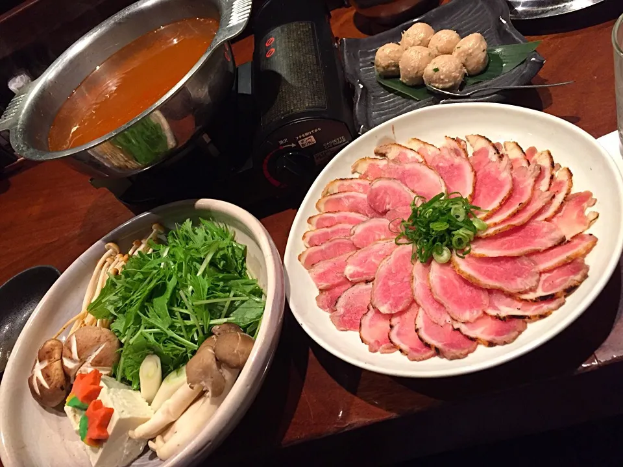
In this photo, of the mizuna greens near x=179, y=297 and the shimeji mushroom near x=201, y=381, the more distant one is the mizuna greens.
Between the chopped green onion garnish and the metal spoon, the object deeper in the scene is the metal spoon.
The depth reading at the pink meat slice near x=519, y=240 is 41.0 cm.
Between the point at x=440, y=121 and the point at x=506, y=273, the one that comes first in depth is the point at x=506, y=273.
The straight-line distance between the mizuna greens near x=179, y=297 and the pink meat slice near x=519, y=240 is 26.8 cm.
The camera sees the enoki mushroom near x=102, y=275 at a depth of 50.1 cm.
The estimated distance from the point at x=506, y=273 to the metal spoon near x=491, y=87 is 18.4 cm.
